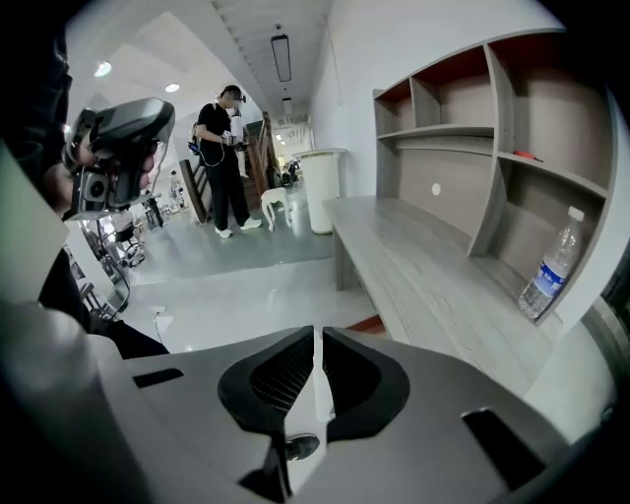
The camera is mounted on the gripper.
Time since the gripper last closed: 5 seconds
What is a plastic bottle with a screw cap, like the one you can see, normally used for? Holding drinks such as water
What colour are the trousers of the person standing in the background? The person's trousers are black.
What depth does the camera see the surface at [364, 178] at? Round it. 1.2 meters.
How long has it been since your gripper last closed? It has been 5 seconds since my gripper last closed.
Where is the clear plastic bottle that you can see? On the right side of the desk, by the shelves
